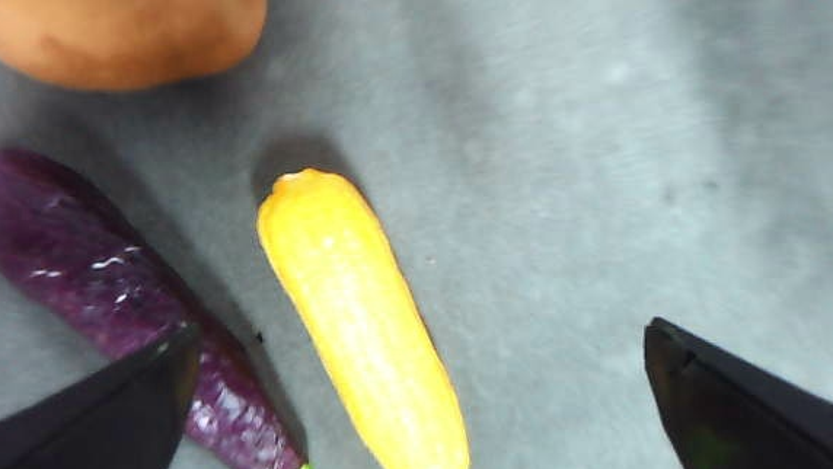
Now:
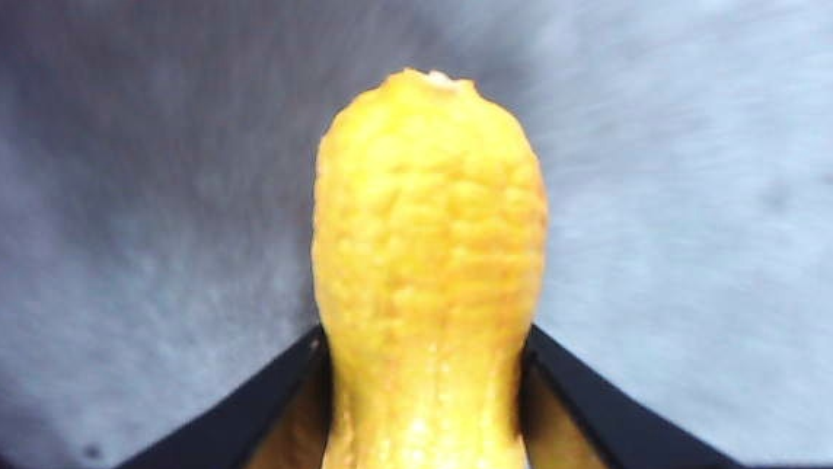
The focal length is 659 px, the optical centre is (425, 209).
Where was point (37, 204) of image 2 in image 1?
[235, 193]
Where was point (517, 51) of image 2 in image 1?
[502, 107]
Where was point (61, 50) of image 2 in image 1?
[251, 108]
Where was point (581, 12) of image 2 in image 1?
[537, 85]
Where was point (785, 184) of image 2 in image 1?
[672, 186]
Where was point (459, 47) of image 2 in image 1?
[468, 105]
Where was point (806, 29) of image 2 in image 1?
[673, 93]
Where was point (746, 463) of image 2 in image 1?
moved
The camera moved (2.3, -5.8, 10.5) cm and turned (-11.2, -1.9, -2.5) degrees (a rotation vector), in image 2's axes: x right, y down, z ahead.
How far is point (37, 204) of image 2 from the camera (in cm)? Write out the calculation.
Same point in image 1: (235, 193)
Lens distortion: small
Without the rotation = (235, 193) rotated by (11.2, 1.9, 2.5) degrees = (258, 55)
Shift in x = 258 - 37 = 221 px
Pixels from centre = 258 - 425 = -167 px
Depth = (focal length * move right - pixels from centre * move ahead) / shift = (659 * 2.3 - (-167) * 10.5) / 221 = (1515.7 - (-1753.5)) / 221 = 3269.2 / 221 = 14.8 cm
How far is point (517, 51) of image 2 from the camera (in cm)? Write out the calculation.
Same point in image 1: (502, 107)
Lens distortion: small
Without the rotation = (502, 107) rotated by (11.2, 1.9, 2.5) degrees = (536, -27)
Shift in y = -27 - 51 = -78 px
Pixels from centre = -27 - 209 = -236 px
Depth = (focal length * move down - pixels from centre * move ahead) / shift = (659 * (-5.8) - (-236) * 10.5) / (-78) = (-3822.2 - (-2478)) / (-78) = -1344.2 / (-78) = 17.2 cm
